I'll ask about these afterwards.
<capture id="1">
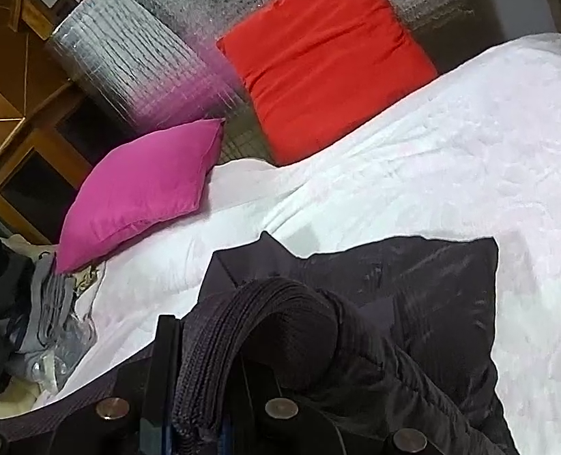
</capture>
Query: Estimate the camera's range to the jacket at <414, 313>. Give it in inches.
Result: It's roughly 14.4 inches from the lens.
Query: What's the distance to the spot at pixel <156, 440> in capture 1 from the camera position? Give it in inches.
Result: Roughly 2.8 inches.
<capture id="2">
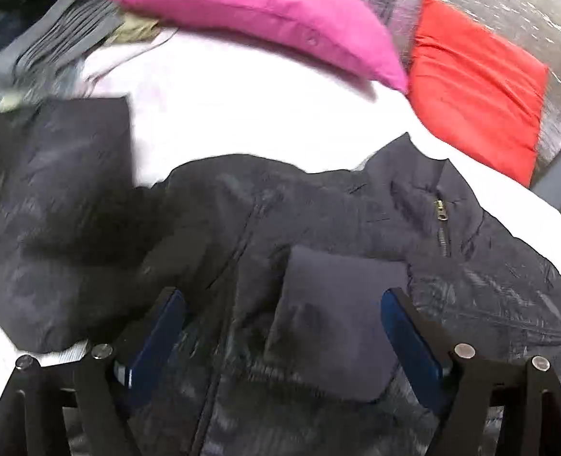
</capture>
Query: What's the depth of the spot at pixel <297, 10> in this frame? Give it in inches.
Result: Maybe 10.7 inches.
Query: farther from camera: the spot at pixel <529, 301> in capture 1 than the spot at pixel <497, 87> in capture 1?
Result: No.
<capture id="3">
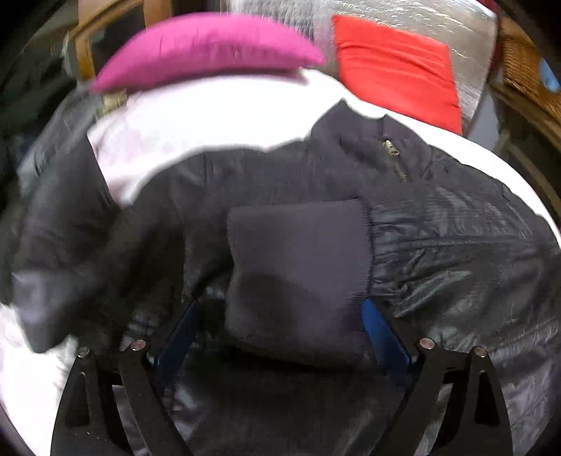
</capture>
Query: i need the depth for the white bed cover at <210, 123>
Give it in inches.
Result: The camera is 10.7 inches from the white bed cover at <210, 123>.
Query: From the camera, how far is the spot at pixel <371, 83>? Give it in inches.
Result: Close to 14.8 inches.
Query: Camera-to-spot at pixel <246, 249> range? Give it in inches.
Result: Its depth is about 4.5 inches.
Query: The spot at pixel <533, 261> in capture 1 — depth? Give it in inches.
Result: That's 13.8 inches.
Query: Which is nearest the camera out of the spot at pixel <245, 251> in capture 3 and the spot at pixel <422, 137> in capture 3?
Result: Going with the spot at pixel <245, 251> in capture 3.
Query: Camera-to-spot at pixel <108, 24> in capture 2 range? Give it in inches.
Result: The depth is 10.9 inches.
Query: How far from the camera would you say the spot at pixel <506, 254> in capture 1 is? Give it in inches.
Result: It's 14.8 inches away.
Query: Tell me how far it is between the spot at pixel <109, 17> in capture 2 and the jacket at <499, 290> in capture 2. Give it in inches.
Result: roughly 21.4 inches
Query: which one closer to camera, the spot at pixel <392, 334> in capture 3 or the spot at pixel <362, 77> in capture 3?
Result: The spot at pixel <392, 334> in capture 3 is closer to the camera.
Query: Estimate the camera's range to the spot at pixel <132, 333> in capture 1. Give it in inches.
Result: Maybe 28.7 inches.
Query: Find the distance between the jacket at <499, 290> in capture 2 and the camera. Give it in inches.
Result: Its depth is about 7.9 inches.
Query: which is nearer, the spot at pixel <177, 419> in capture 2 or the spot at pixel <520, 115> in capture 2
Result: The closer one is the spot at pixel <177, 419> in capture 2.
